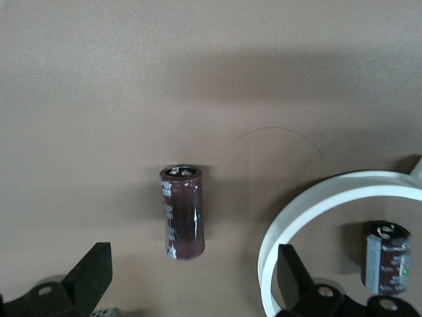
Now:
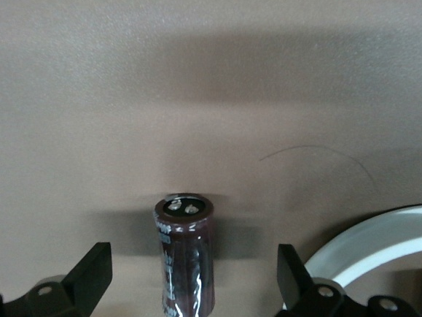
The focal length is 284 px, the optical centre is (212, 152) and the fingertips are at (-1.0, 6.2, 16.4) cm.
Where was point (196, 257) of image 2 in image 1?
[189, 206]
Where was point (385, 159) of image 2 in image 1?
[328, 137]
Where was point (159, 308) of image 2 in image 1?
[163, 255]
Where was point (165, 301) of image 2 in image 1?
[167, 244]
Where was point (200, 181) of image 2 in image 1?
[192, 155]
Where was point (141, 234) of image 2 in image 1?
[149, 198]
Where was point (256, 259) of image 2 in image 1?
[236, 215]
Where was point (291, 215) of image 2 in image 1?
[262, 180]
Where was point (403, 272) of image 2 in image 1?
[348, 225]
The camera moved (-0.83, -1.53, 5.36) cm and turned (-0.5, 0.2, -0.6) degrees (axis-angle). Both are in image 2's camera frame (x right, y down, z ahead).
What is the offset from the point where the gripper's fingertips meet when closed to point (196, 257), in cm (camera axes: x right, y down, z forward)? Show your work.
In image 1: (189, 206)
Lens distortion: small
With the camera's turn undone = (189, 206) rotated by (0.5, -0.2, 0.6) degrees = (187, 203)
Parallax in y = 203 − 257 = -54 px
Pixels from centre = 203 − 152 = 51 px
Depth = (focal length × move down − pixels from centre × move ahead) ÷ parallax = (284 × (-1.53) − 51 × 5.36) ÷ (-54) = (-434.52 − 273.36) ÷ (-54) = -707.88 ÷ (-54) = 13.1 cm
Right of the camera = (x − centre x) × depth ÷ focal length = (196 − 212) × 13.1 ÷ 284 = -0.7 cm
Down from the camera = (y − centre y) × depth ÷ focal length = (257 − 152) × 13.1 ÷ 284 = 4.8 cm
From the fingertips = (right, down, depth) − fingertips = (-0.7, 4.8, 13.1) − (-1.0, 6.2, 16.4) = (0.3, -1.4, -3.3) cm
Between the fingers? maybe
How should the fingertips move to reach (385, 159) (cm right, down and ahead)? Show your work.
In image 1: (328, 137)
Lens distortion: small
With the camera's turn undone = (328, 137) rotated by (0.5, -0.2, 0.6) degrees = (327, 136)
Parallax in x = 327 − 385 = -58 px
Pixels from centre = 327 − 212 = 115 px
Depth = (focal length × move right − pixels from centre × move ahead) ÷ parallax = (284 × (-0.83) − 115 × 5.36) ÷ (-58) = (-235.72 − 616.4) ÷ (-58) = -852.12 ÷ (-58) = 14.7 cm
Right of the camera ≈ 9.1 cm
Down from the camera ≈ 0.4 cm
From the fingertips = (right, down, depth) − fingertips = (9.1, 0.4, 14.7) − (-1.0, 6.2, 16.4) = (10.1, -5.8, -1.7) cm
Between the fingers? no
